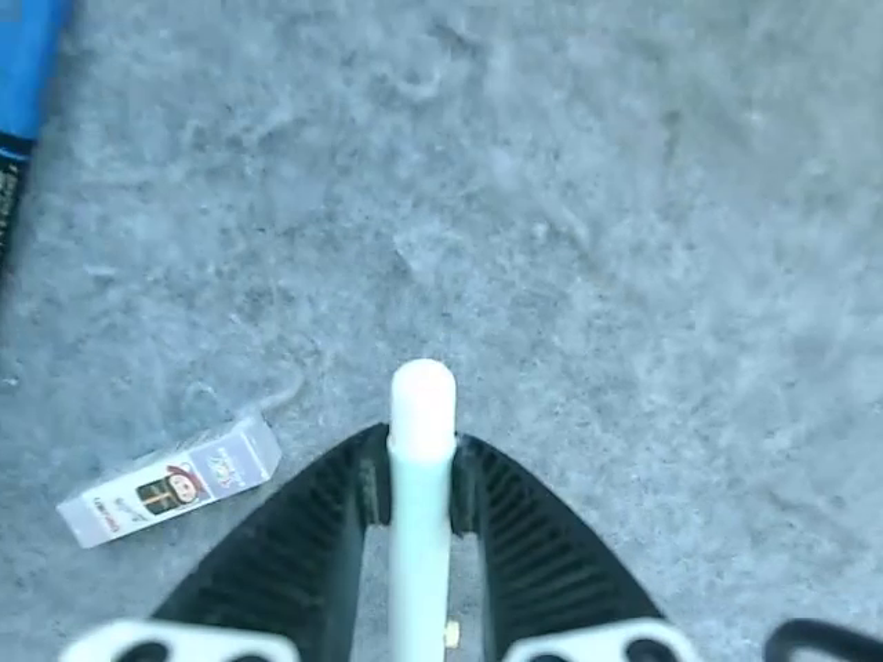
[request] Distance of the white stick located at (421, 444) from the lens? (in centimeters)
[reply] The camera is separated from the white stick located at (421, 444) by 12.4 cm.
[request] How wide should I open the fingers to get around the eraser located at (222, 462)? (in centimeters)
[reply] Side to side, the width of the eraser located at (222, 462) is about 1.8 cm.
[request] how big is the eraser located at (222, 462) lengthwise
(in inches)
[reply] The longest measurement of the eraser located at (222, 462) is around 2.4 in.
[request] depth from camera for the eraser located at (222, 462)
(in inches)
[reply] The range from the camera to the eraser located at (222, 462) is 6.6 in.
